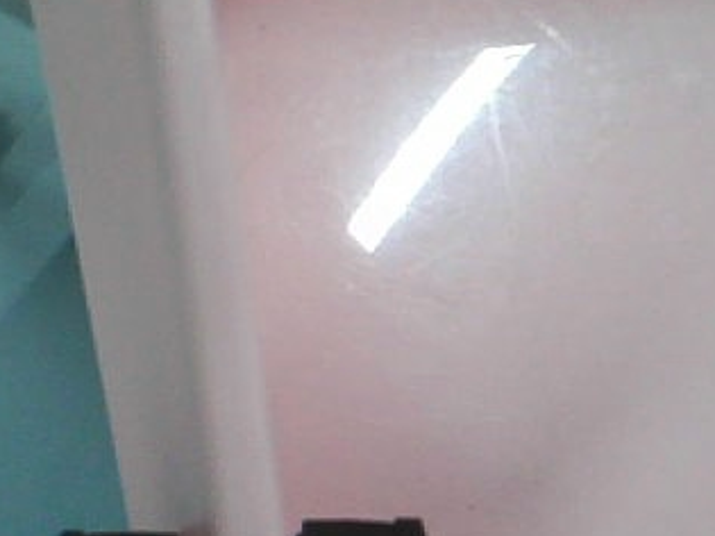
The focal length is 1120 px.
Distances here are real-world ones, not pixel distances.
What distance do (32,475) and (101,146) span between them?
1141 mm

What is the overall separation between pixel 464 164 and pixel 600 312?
0.038 meters

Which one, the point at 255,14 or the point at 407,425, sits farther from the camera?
the point at 255,14

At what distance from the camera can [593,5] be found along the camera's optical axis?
222 mm

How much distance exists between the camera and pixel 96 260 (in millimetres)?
192

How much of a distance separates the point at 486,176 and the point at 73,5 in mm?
82

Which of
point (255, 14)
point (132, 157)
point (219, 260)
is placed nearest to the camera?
point (219, 260)

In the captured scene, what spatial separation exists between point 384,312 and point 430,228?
0.058ft

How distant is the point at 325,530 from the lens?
0.338 feet

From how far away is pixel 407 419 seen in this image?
197 mm

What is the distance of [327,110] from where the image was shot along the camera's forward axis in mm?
206

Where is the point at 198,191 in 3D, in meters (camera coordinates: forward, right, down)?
(0.101, -0.014, -0.007)

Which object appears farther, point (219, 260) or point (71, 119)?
point (71, 119)

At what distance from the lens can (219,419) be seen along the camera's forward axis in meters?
0.098

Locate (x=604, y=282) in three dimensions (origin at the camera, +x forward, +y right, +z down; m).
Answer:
(0.214, 0.046, 0.003)

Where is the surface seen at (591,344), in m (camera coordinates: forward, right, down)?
(0.211, 0.043, 0.014)

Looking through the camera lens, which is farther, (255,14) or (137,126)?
(255,14)

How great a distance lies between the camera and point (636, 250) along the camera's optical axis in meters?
0.217

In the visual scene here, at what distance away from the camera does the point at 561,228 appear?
212mm

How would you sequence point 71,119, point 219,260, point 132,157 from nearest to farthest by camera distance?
point 219,260 < point 132,157 < point 71,119

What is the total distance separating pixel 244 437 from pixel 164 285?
2.4cm

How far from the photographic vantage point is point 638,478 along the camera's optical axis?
0.209 meters

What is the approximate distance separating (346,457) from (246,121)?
77mm
